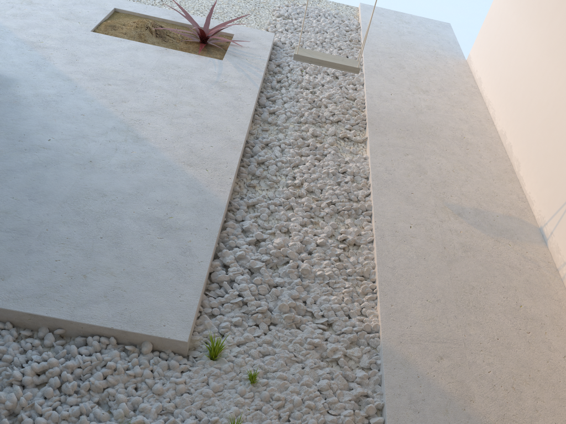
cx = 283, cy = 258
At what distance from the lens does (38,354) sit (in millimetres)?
1893

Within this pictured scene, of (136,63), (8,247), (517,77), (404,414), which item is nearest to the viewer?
(404,414)

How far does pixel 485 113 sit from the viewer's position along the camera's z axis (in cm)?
410

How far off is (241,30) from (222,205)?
7.86 ft

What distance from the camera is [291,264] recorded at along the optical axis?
243 centimetres

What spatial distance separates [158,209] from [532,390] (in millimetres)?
1938

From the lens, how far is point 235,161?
113 inches

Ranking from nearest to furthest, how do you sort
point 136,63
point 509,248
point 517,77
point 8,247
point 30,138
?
point 8,247 < point 30,138 < point 509,248 < point 136,63 < point 517,77

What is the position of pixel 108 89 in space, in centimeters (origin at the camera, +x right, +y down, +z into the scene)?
(-113, -109, 317)

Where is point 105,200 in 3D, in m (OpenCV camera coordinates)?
(-0.88, -0.29, 2.43)

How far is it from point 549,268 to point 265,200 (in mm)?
1666

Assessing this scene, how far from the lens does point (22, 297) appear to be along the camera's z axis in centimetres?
195

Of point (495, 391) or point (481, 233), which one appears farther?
point (481, 233)

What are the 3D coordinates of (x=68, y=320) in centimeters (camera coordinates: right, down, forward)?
(-84, 25, 191)

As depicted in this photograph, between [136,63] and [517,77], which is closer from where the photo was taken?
[136,63]

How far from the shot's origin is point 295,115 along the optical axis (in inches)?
141

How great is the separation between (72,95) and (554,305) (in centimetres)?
306

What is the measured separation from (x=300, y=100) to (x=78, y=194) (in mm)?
1947

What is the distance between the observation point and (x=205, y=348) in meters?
2.03

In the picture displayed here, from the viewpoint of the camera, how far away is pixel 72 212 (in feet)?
7.65

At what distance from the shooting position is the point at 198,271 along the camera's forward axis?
2.21 meters

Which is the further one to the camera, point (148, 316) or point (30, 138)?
point (30, 138)

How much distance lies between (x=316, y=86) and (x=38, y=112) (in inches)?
83.0
